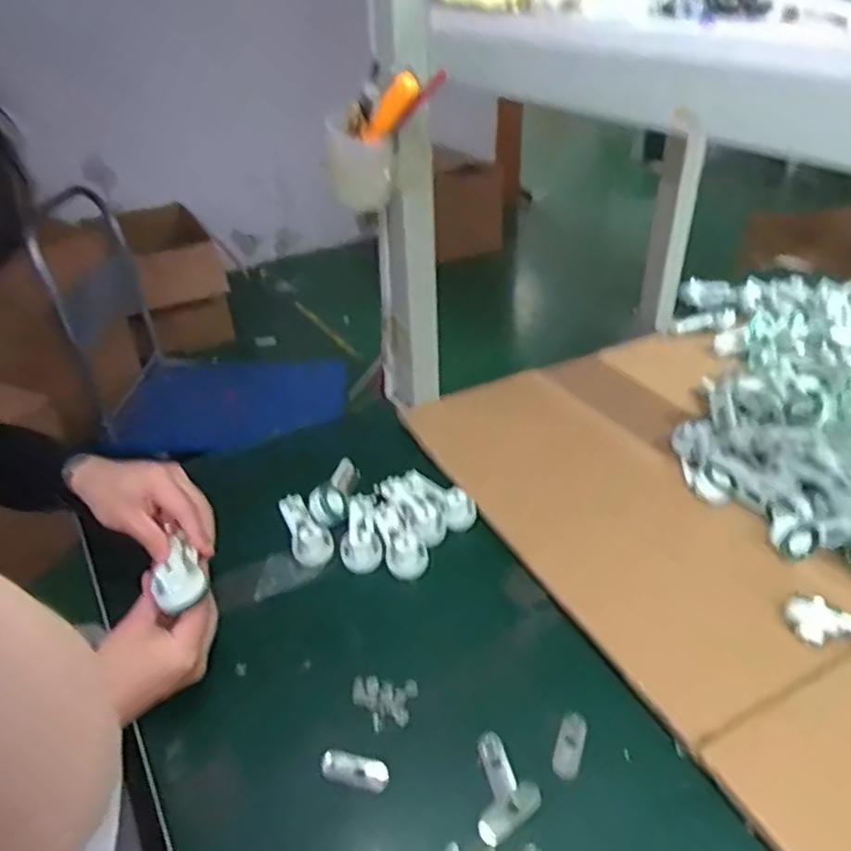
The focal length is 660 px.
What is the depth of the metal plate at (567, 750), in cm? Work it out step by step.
Endpoints: (576, 712), (562, 780)
Actual span ~ 5.3 cm
Span in pixels = sqrt((576 - 562)**2 + (780 - 712)**2) = 69 px
Depth = focal length * actual span / span in pixels = 660 * 5.3 / 69 = 50.7 cm
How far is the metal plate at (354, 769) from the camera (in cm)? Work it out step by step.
Endpoints: (320, 762), (390, 779)
Actual span ~ 5.3 cm
Span in pixels = sqrt((390 - 320)**2 + (779 - 762)**2) = 72 px
Depth = focal length * actual span / span in pixels = 660 * 5.3 / 72 = 48.6 cm
